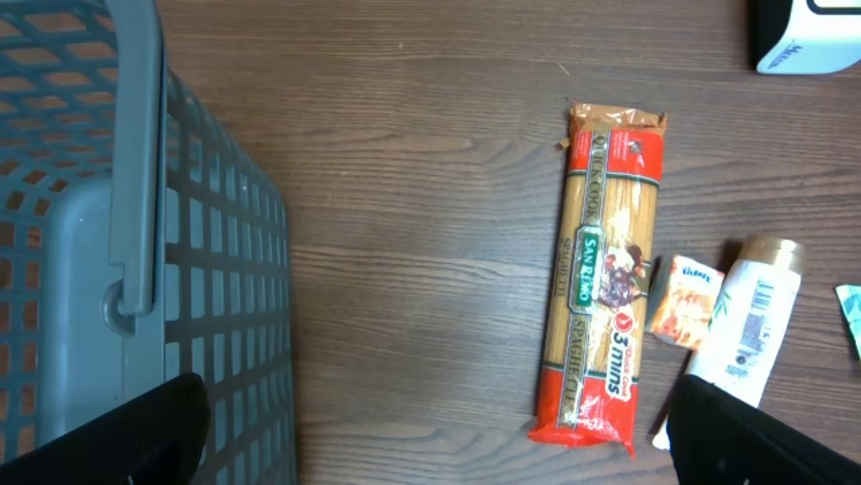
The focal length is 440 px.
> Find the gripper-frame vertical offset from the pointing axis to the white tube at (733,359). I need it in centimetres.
down by 18.3
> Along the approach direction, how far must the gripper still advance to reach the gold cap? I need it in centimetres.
26.1
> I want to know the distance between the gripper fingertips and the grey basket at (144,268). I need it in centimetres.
12.3
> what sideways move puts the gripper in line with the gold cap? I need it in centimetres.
right by 29.5
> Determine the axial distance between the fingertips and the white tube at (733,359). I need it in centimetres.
22.4
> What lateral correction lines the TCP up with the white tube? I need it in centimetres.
right by 26.2
